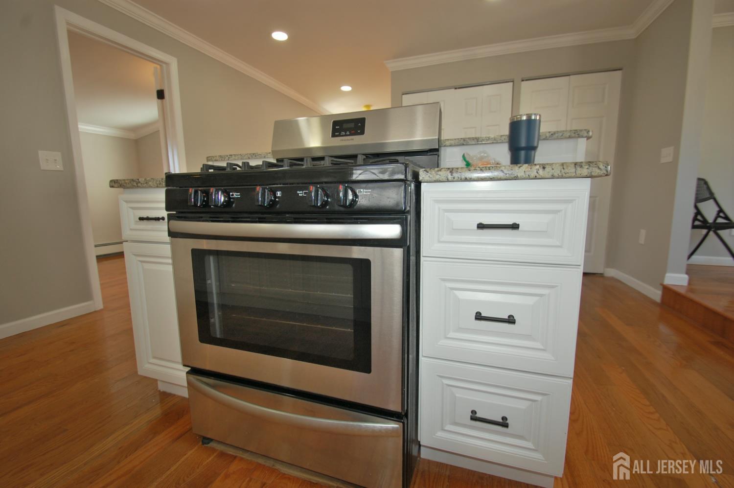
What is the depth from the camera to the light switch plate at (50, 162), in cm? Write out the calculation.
Edges: (39, 160), (62, 160)
Real size across the line of sight ≈ 15.7 cm
Apparent size = 62 - 39 = 23 px
Focal length ≈ 310 px
Distance from the camera = focal length · real size / apparent size = 310 · 15.7 / 23 = 211.6 cm
